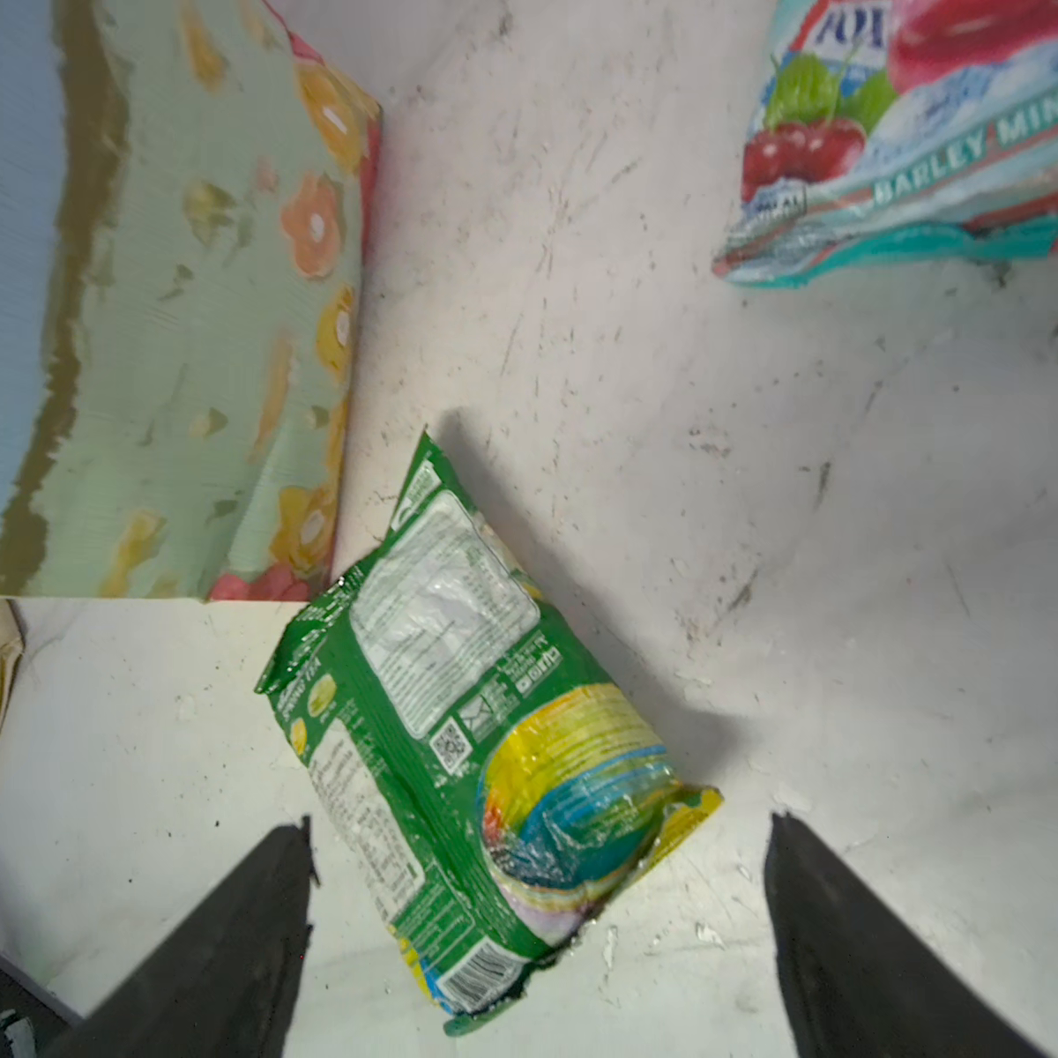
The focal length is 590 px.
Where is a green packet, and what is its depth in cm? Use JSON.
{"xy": [501, 791], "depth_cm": 17.3}
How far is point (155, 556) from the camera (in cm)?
19.3
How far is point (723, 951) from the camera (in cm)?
16.9
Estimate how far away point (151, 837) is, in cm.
32.1
